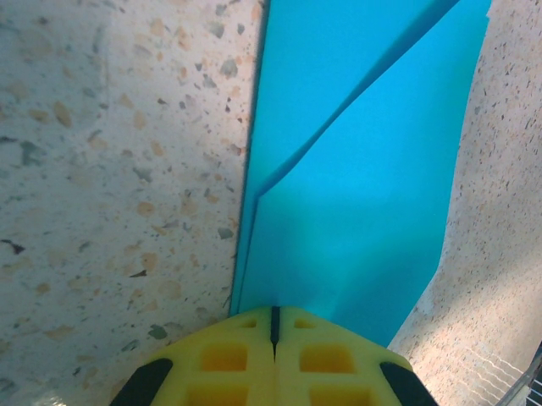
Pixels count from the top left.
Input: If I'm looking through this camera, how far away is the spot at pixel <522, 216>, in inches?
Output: 8.5 inches
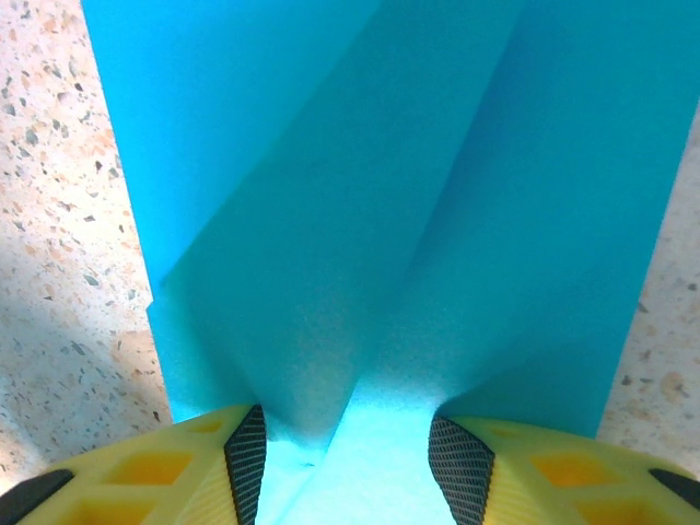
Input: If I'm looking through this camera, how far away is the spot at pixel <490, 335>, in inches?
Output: 3.0 inches
